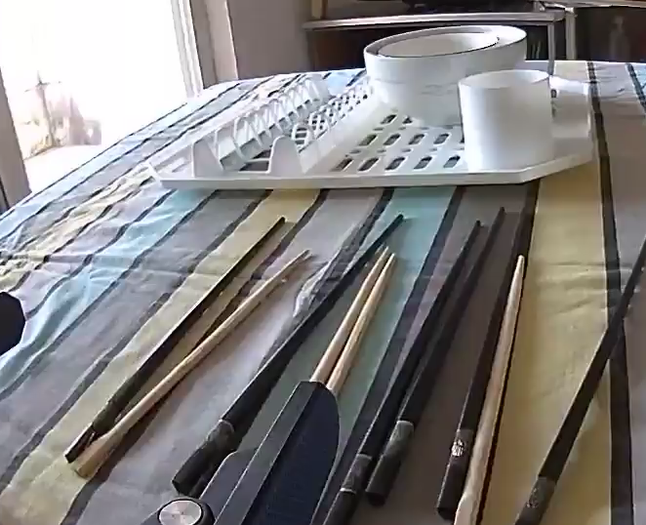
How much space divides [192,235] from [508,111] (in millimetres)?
243

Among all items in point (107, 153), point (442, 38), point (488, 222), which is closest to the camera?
point (488, 222)

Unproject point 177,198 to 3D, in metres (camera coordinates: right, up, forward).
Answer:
(-0.128, 0.053, 0.511)

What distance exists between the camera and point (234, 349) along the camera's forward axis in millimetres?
305

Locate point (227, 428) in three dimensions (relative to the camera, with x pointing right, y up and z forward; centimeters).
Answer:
(-4.3, -7.0, 25.0)

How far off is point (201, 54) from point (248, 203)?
115.8 cm

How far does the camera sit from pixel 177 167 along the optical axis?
1.790 feet

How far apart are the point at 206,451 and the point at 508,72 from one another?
35.5cm

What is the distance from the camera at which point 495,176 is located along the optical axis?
0.388m

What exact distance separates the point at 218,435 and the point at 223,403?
2.4cm

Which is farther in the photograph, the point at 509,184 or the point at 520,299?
the point at 509,184

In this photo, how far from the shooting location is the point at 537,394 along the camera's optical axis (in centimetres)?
23.4

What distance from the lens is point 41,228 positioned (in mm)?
520

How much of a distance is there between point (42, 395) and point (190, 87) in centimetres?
136.7

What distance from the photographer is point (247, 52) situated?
1.502 meters

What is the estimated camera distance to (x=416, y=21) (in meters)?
1.422

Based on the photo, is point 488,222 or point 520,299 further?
point 488,222

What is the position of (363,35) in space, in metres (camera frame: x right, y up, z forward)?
(0.101, 0.699, 1.777)

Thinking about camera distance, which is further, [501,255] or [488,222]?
[488,222]

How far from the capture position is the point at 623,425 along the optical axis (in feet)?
0.677

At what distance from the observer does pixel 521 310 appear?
286 mm

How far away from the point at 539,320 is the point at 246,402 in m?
0.144

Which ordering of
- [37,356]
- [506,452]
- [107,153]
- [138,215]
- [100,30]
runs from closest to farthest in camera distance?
[506,452]
[37,356]
[138,215]
[107,153]
[100,30]
